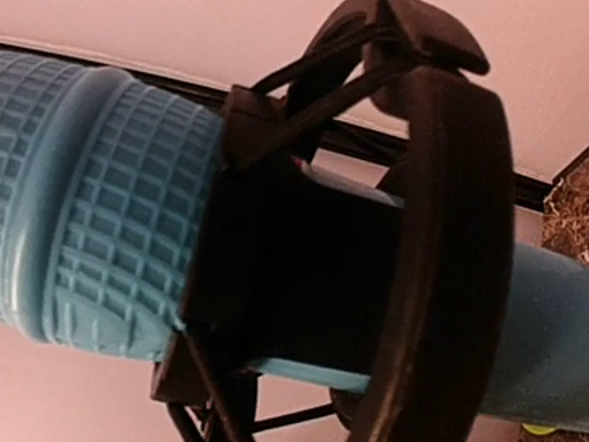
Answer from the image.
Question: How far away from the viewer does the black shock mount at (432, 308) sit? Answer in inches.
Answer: ~2.0 in

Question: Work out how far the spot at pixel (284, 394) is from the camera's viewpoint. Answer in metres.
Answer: ~0.560 m

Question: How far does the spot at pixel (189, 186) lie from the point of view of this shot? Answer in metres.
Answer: ~0.070 m

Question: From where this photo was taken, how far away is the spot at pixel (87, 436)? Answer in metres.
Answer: ~0.526 m

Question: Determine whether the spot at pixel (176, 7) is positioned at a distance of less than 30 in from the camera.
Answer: Yes

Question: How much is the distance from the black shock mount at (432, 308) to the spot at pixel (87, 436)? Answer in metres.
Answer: ~0.575 m

